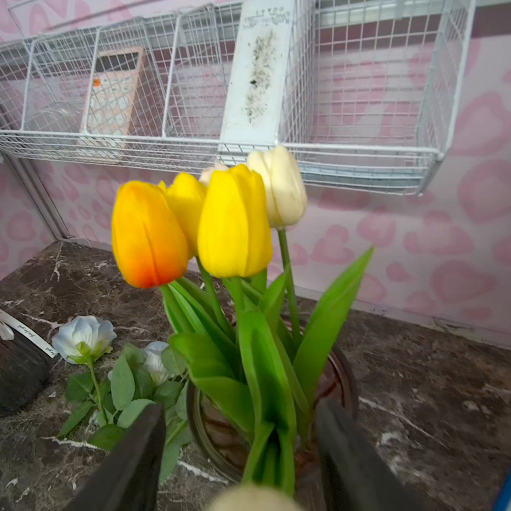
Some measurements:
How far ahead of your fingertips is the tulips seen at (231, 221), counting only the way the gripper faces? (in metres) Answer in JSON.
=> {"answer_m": 0.041}
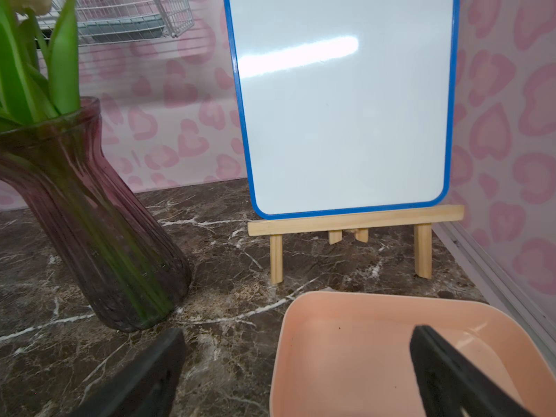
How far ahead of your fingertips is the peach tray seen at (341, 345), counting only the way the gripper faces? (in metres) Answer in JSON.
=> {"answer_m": 0.090}
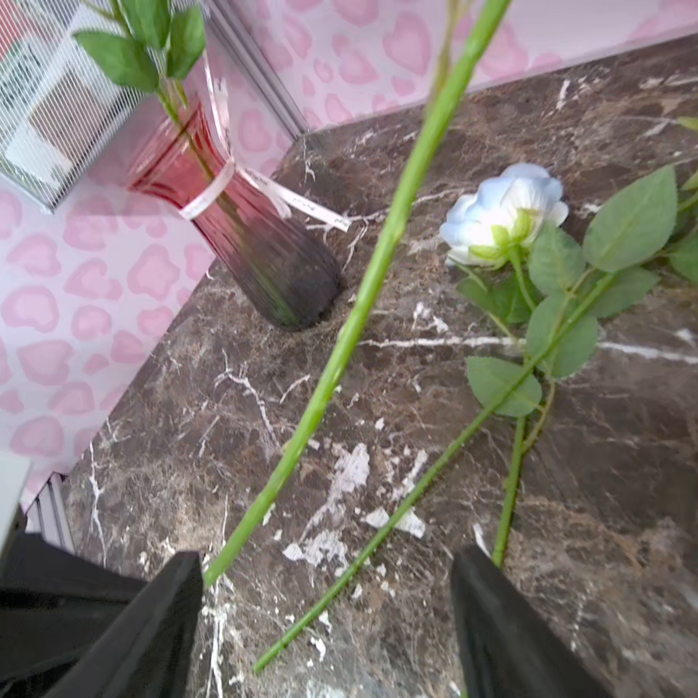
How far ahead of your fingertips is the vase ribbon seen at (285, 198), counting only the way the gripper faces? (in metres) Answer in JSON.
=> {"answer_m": 0.334}
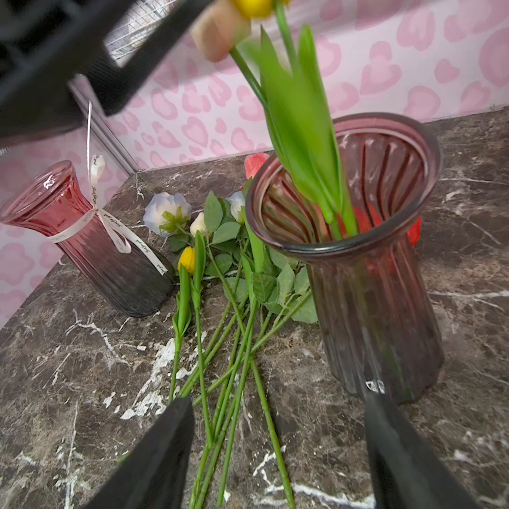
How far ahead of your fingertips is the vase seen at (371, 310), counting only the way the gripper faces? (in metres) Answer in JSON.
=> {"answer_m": 0.085}
